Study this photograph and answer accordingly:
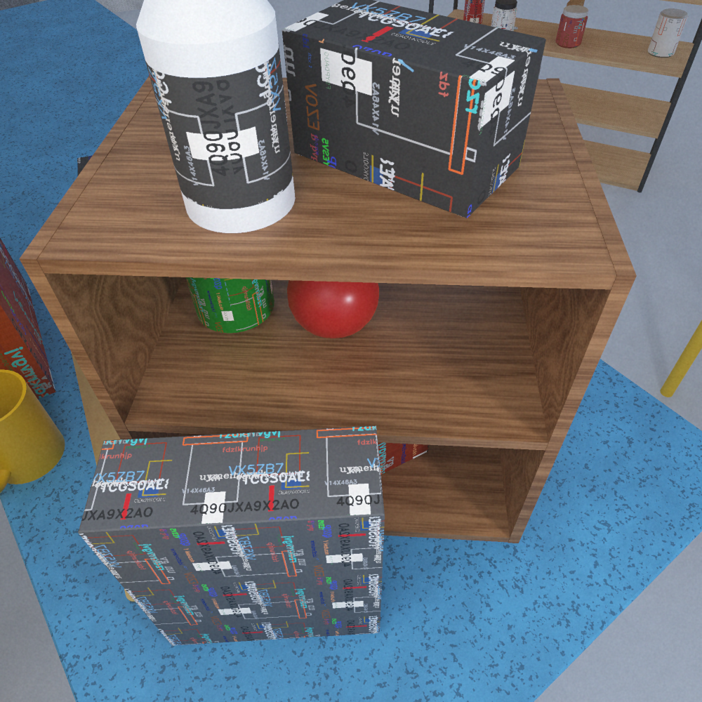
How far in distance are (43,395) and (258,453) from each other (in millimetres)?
397

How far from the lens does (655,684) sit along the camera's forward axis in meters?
0.959

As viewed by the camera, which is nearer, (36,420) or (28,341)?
(36,420)

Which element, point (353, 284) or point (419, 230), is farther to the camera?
point (353, 284)

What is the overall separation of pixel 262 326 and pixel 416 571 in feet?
0.790

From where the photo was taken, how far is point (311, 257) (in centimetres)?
29.6

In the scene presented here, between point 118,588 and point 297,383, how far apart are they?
24.0cm

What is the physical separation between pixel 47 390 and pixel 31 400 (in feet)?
0.343

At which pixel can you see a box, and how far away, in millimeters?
(244,532), 316 millimeters

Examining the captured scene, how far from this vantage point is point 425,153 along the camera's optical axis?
12.00 inches

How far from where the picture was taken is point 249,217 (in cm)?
30.7

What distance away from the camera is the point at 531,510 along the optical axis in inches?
18.04

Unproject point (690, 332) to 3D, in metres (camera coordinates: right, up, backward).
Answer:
(0.864, 0.047, -1.488)

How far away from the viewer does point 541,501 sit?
53.0cm

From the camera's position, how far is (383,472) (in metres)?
0.539

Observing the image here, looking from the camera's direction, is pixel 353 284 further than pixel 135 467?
Yes

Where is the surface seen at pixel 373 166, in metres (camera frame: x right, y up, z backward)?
(0.013, 0.105, -0.332)

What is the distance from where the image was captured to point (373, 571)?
364 mm
